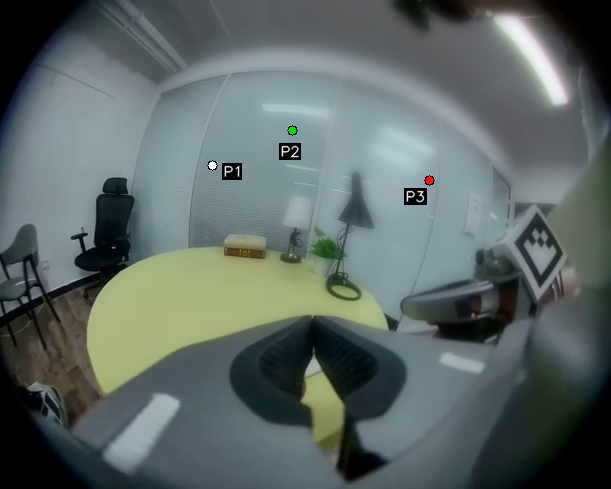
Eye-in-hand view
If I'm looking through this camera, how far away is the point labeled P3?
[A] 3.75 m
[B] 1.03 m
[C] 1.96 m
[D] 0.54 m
[B] 1.03 m
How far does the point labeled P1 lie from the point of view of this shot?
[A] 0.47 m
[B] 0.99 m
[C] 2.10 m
[B] 0.99 m
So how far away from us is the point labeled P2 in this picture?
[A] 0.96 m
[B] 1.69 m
[A] 0.96 m
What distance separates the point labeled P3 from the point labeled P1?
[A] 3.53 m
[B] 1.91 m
[B] 1.91 m
